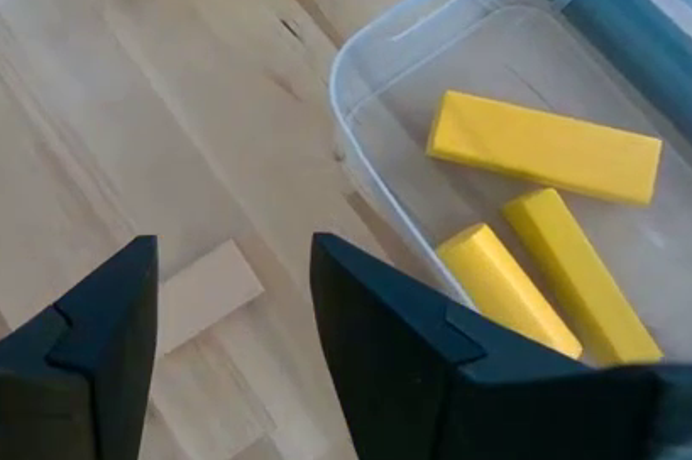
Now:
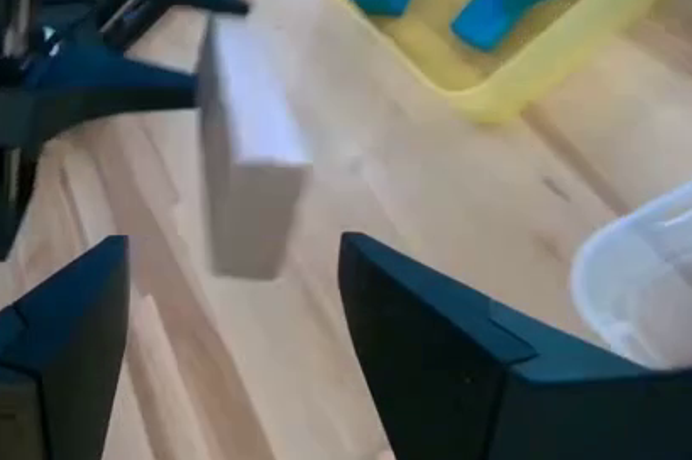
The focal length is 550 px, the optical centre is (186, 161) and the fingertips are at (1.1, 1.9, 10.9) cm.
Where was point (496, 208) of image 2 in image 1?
[239, 49]
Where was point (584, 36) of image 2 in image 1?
out of view
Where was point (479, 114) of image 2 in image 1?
out of view
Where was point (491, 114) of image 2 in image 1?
out of view
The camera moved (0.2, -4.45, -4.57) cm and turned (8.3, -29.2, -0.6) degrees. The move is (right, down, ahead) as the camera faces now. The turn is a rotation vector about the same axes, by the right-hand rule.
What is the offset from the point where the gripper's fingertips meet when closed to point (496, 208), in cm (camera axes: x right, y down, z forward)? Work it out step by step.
Match in image 1: (239, 49)
Lens distortion: small
Without the rotation = (239, 49) rotated by (-8.3, 29.2, 0.6) degrees = (563, 120)
Parallax in y = 120 - 208 = -88 px
Pixels from centre = 120 - 161 = -41 px
Depth = (focal length × move down - pixels from centre × move ahead) / parallax = (550 × (-4.45) - (-41) × (-4.57)) / (-88) = (-2447.5 - 187.37) / (-88) = -2634.87 / (-88) = 29.9 cm
Right of the camera ≈ 17.0 cm
Down from the camera ≈ 2.6 cm
Offset = (right, down, depth) - fingertips = (17.0, 2.6, 29.9) - (1.1, 1.9, 10.9) = (15.9, 0.7, 19.0) cm
Between the fingers? no
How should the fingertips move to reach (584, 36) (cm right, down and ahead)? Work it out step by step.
Match in image 1: out of view, so can't triangulate
Estimated depth ≈ 26.4 cm
Right of the camera ≈ 19.4 cm
Down from the camera ≈ -6.1 cm
Offset = (right, down, depth) - fingertips = (19.4, -6.1, 26.4) - (1.1, 1.9, 10.9) = (18.3, -8.0, 15.5) cm
Between the fingers? no
